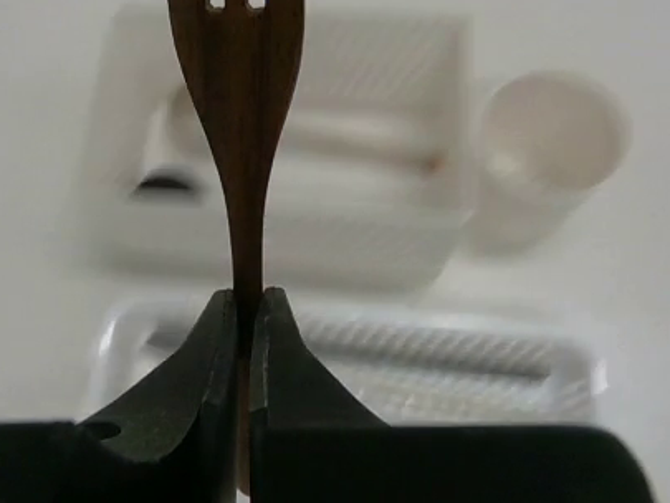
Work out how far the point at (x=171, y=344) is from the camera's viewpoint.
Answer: 385 mm.
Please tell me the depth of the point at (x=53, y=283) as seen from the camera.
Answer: 402 mm.
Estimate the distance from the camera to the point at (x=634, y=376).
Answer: 386 mm.
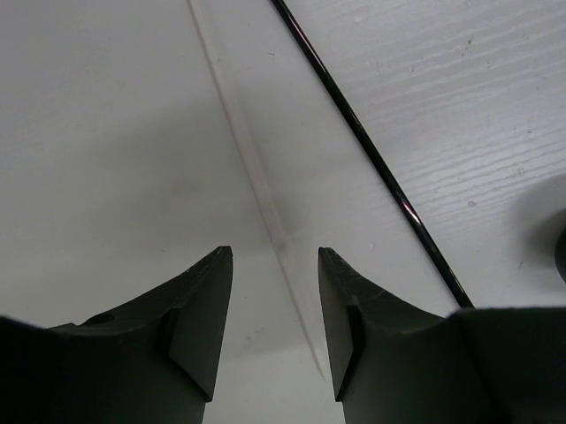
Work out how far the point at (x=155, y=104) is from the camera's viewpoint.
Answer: 148 mm.
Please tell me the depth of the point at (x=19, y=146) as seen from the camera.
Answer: 159 mm.
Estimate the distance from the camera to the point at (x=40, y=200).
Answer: 171 mm.
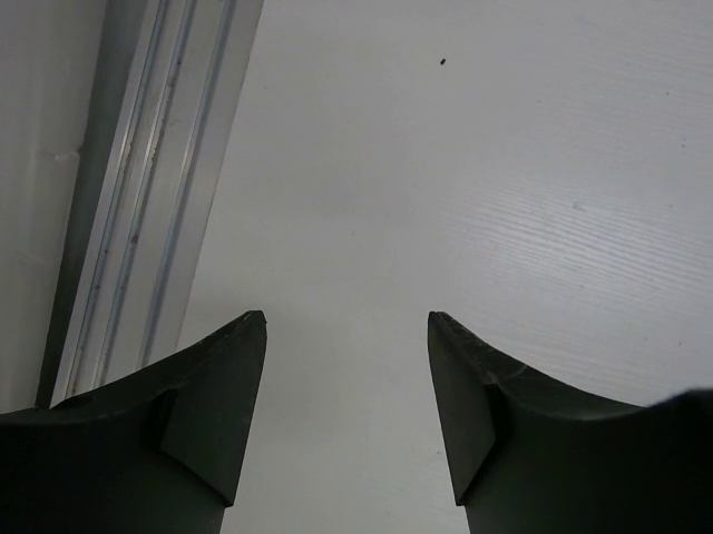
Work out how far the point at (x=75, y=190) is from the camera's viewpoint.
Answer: 372 mm.
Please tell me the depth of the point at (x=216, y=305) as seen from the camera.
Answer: 311 mm.
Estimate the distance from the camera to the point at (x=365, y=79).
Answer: 304 mm.
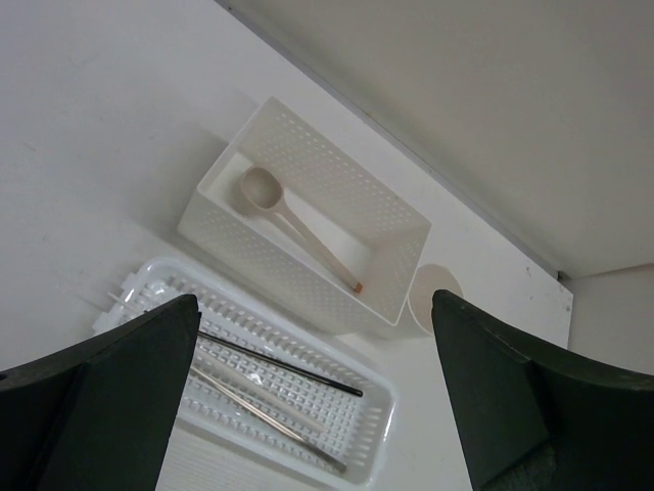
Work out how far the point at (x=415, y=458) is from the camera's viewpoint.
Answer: 435 mm.
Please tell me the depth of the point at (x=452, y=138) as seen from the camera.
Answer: 541 mm.
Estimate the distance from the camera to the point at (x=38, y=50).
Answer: 362 mm.
